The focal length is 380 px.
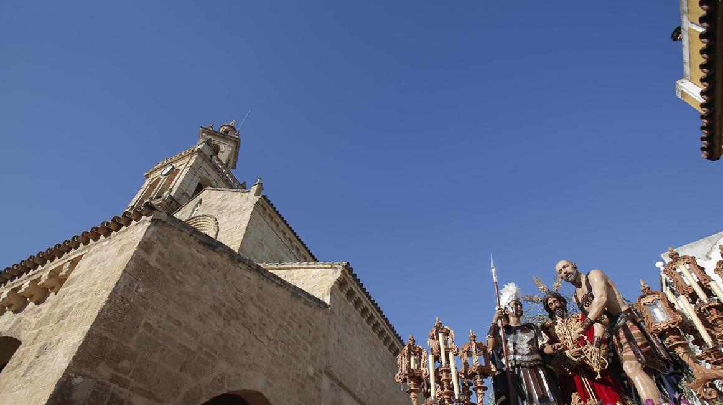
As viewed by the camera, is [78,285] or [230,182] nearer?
[78,285]

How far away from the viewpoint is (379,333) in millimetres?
13625

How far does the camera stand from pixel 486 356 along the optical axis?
14.3 feet

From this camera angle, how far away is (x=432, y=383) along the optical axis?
431cm

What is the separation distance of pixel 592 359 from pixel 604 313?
51cm

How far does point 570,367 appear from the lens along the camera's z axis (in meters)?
4.30

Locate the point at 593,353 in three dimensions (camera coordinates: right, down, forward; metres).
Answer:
(2.35, 1.53, 3.92)

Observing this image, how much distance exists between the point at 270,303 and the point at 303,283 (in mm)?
3326

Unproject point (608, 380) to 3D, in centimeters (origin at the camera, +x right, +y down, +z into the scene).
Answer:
(261, 187, 408)

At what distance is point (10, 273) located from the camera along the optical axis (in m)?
8.65

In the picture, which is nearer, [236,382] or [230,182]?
[236,382]

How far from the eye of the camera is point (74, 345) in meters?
5.02

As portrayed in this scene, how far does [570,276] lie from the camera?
4.56 metres

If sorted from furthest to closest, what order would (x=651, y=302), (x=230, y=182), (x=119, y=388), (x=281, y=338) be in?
(x=230, y=182) > (x=281, y=338) > (x=119, y=388) > (x=651, y=302)

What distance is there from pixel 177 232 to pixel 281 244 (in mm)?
8801

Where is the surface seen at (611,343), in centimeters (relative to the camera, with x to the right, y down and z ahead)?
(271, 153, 418)

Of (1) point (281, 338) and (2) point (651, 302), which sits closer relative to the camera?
(2) point (651, 302)

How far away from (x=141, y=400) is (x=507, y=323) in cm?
517

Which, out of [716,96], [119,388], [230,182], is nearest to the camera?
[119,388]

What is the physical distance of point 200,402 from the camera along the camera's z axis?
611 cm

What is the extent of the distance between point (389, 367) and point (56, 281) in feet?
34.6

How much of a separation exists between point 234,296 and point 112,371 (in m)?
2.52

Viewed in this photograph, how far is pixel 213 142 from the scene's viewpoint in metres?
29.9
